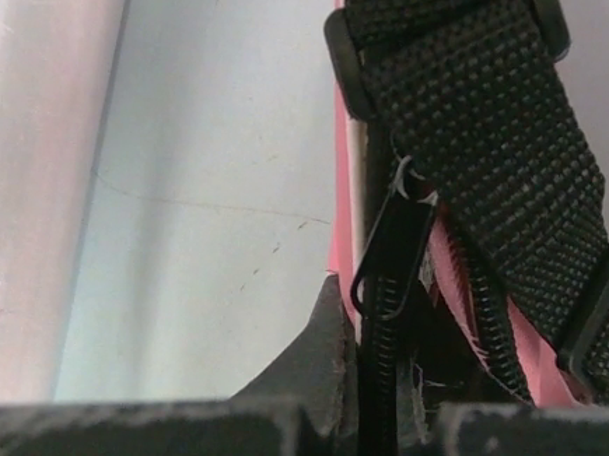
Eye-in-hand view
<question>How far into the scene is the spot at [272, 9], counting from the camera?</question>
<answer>About 314 mm</answer>
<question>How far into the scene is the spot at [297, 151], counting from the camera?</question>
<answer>About 312 mm</answer>
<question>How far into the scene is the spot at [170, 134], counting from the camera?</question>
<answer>About 333 mm</answer>
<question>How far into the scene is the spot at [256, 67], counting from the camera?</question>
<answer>About 318 mm</answer>
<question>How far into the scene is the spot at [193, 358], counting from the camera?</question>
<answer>About 332 mm</answer>
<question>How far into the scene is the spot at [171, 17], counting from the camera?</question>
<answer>About 331 mm</answer>
